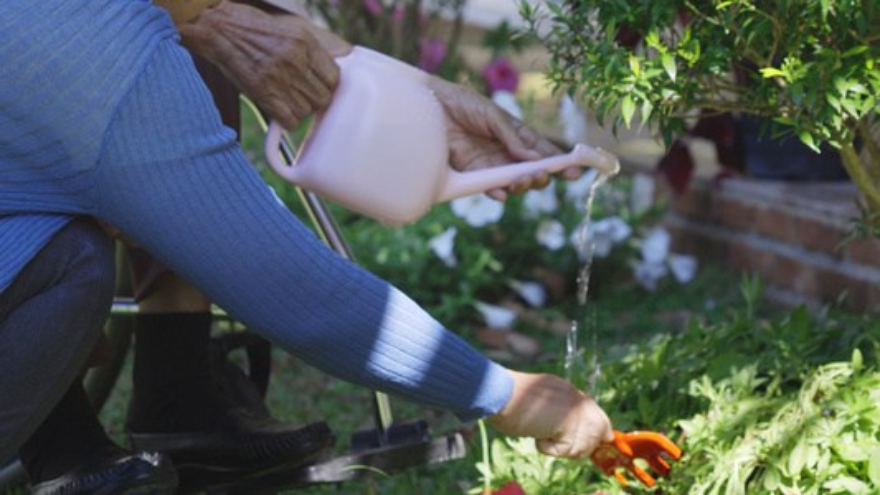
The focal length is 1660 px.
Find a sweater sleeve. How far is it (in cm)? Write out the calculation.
Position in the image: (271, 251)
Endpoints: (116, 122), (479, 416)
Apparent span = √((479 − 116)² + (416 − 122)²) = 467 px
Actual span ≈ 42.4 cm
Depth = focal length × actual span ÷ apparent span = 1660 × 42.4 ÷ 467 = 150.7 cm
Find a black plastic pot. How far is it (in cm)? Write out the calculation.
Position in the image: (786, 155)
Endpoints: (742, 141), (847, 177)
Apparent span = √((847 − 742)² + (177 − 141)²) = 111 px
Actual span ≈ 18.9 cm
Depth = focal length × actual span ÷ apparent span = 1660 × 18.9 ÷ 111 = 282.6 cm
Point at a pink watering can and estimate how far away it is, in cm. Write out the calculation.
Position in the image: (395, 146)
Endpoints: (269, 129), (613, 172)
Apparent span = √((613 − 269)² + (172 − 129)²) = 347 px
Actual span ≈ 38.0 cm
Depth = focal length × actual span ÷ apparent span = 1660 × 38.0 ÷ 347 = 181.8 cm
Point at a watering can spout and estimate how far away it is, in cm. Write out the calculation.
Position in the image: (524, 170)
Endpoints: (440, 192), (613, 155)
Apparent span = √((613 − 440)² + (192 − 155)²) = 177 px
Actual span ≈ 19.9 cm
Depth = focal length × actual span ÷ apparent span = 1660 × 19.9 ÷ 177 = 186.6 cm
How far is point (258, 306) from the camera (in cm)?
151.2
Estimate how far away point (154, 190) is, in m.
1.476
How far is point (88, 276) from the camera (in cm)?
154.6
